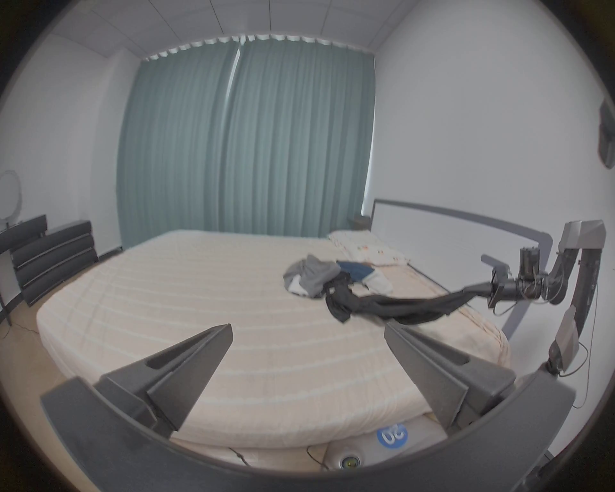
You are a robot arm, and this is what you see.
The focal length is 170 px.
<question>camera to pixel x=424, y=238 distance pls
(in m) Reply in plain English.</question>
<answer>Estimated at 0.9 m.</answer>
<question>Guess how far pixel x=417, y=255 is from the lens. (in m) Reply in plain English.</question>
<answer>It's about 1.0 m away.</answer>
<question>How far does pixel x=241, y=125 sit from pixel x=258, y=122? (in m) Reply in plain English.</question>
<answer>Around 0.2 m, point to point.</answer>
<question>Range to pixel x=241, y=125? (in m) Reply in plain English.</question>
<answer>Looks like 1.5 m.</answer>
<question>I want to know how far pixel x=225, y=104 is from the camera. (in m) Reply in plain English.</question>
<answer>The depth is 1.4 m.</answer>
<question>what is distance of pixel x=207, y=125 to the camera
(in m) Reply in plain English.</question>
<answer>Estimated at 1.4 m.</answer>
